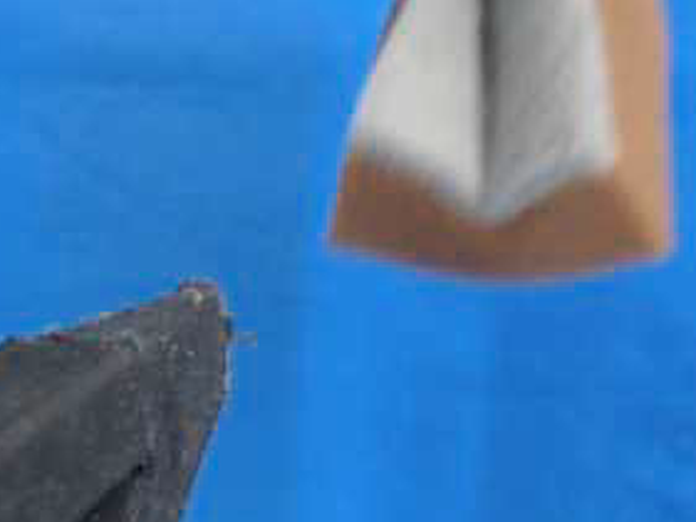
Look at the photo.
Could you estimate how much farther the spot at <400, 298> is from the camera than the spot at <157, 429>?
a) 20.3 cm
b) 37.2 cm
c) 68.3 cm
a
